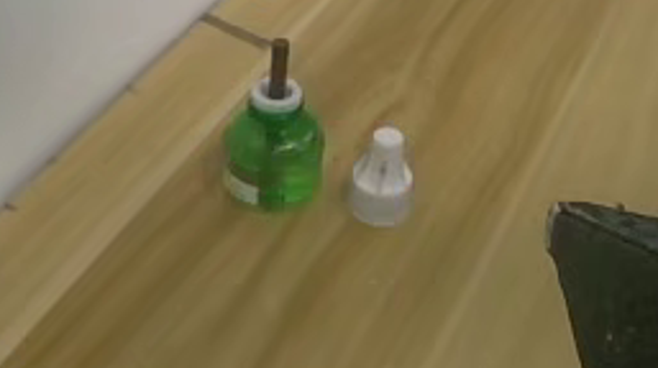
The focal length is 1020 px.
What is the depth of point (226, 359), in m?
0.38
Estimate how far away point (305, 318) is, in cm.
39.3
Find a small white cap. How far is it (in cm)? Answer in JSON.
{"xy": [382, 180], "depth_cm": 42.0}
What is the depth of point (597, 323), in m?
0.09
